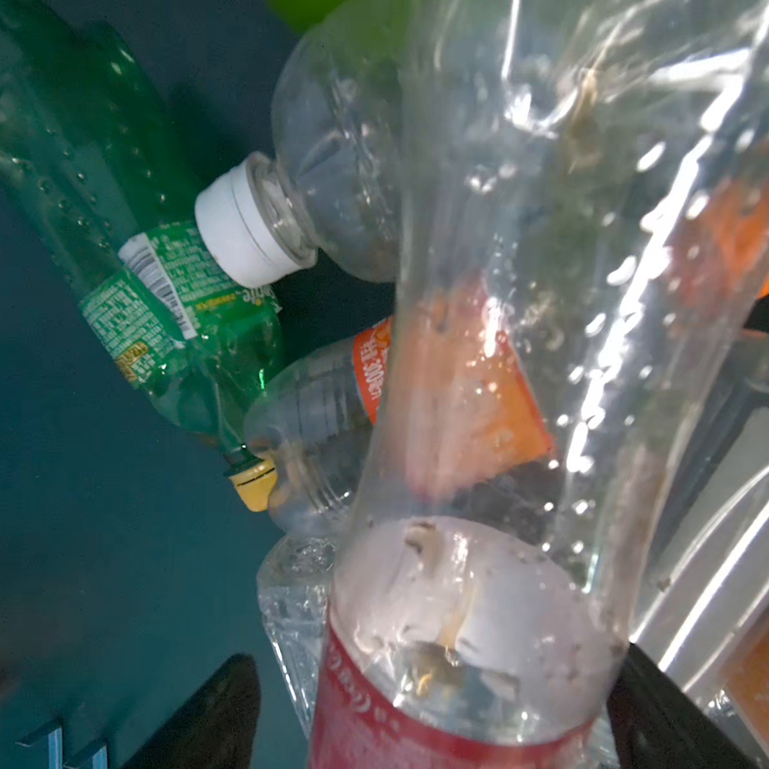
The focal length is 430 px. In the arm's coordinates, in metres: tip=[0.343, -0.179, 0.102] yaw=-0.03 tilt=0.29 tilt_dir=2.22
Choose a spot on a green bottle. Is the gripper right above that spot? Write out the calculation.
Green bottle: at (62, 102)
Where the gripper would land: (418, 674)
Error right in the picture ≈ -0.105 m
Error up in the picture ≈ 0.123 m
Picture right, in the arm's axes = (cos(yaw), sin(yaw)) = (cos(-0.03), sin(-0.03)) = (1.000, -0.030)
Picture up, in the arm's axes = (-sin(yaw), cos(yaw)) = (0.030, 1.000)
Move = error right × picture right + error up × picture up = -0.105 × (1.000, -0.030) + 0.123 × (0.030, 1.000) = (-0.101, 0.126) m
New position = tip + move = (0.343, -0.179) + (-0.101, 0.126) = (0.242, -0.053) m
Length of the move = √((-0.101)² + 0.126²) = 0.161 m
Lined up (within 0.02 m)? 0.161 ≥ 0.02, so no
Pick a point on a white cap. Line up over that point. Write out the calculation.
White cap: at (250, 254)
Where the gripper would land: (418, 674)
Error right in the picture ≈ -0.059 m
Error up in the picture ≈ 0.086 m
Picture right, in the arm's axes = (cos(yaw), sin(yaw)) = (cos(-0.03), sin(-0.03)) = (1.000, -0.030)
Picture up, in the arm's axes = (-sin(yaw), cos(yaw)) = (0.030, 1.000)
Move = error right × picture right + error up × picture up = -0.059 × (1.000, -0.030) + 0.086 × (0.030, 1.000) = (-0.056, 0.088) m
New position = tip + move = (0.343, -0.179) + (-0.056, 0.088) = (0.287, -0.091) m
Length of the move = √((-0.056)² + 0.088²) = 0.104 m
Lined up before moving (within 0.02 m)? 0.104 ≥ 0.02, so no
